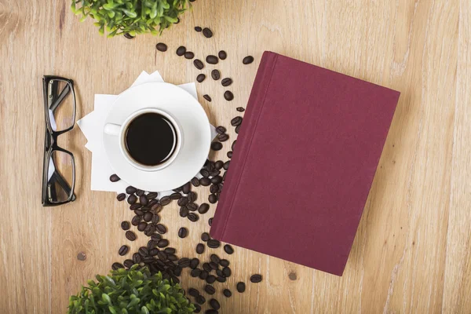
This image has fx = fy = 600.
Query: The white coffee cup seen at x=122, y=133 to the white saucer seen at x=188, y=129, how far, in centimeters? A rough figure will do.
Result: 8 centimeters
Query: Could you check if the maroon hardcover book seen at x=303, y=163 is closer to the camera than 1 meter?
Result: yes
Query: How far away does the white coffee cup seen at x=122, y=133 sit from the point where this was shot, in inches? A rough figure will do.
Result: 25 inches
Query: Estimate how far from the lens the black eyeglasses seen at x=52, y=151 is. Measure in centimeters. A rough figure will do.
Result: 70 centimeters
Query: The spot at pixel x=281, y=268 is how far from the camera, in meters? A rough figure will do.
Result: 0.71 meters
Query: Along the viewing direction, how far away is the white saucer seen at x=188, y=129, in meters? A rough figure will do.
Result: 0.66 meters
